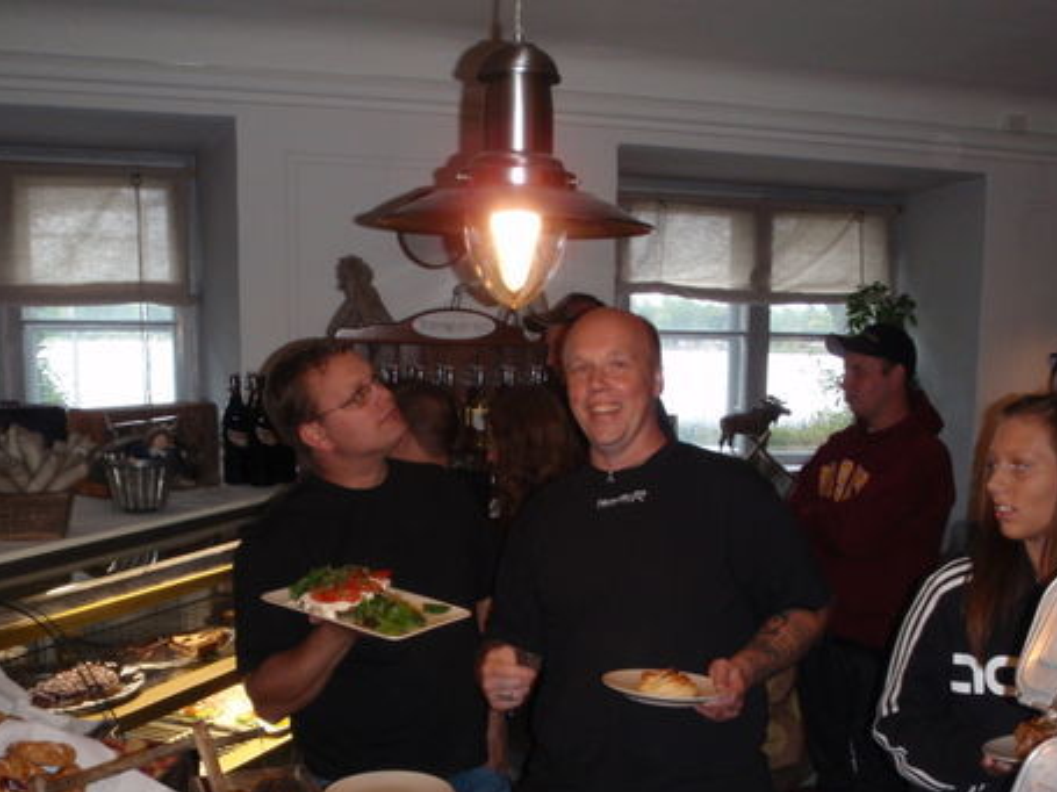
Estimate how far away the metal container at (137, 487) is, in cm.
311.0
